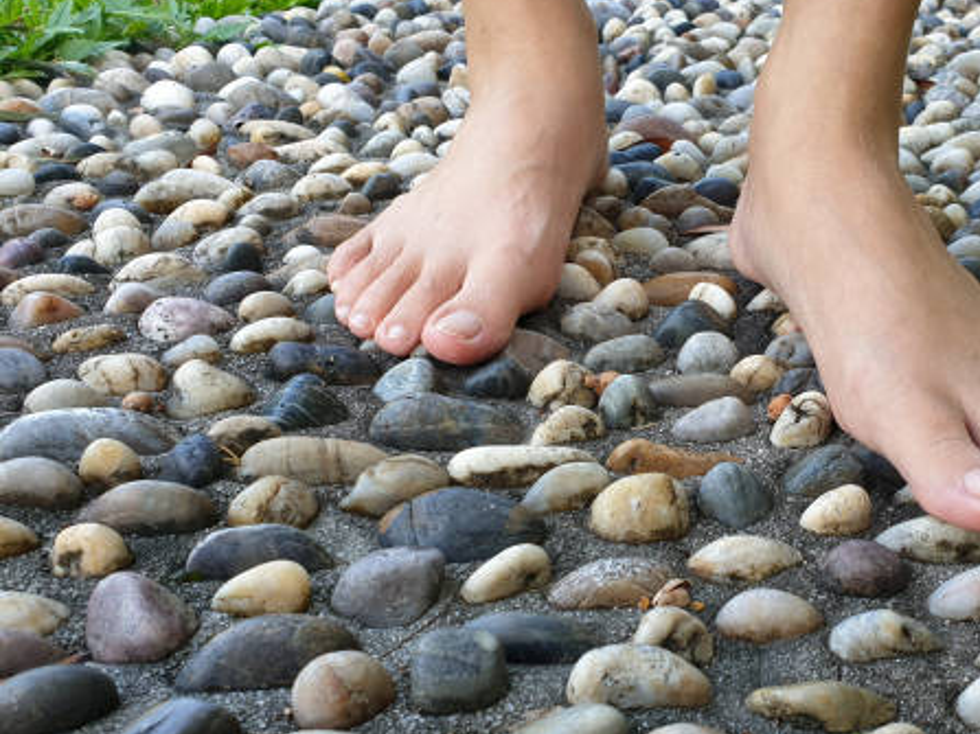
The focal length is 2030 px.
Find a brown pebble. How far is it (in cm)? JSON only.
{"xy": [340, 691], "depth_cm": 68.5}
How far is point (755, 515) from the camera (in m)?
0.807
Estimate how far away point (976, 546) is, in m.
0.781
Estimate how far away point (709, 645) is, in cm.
72.6
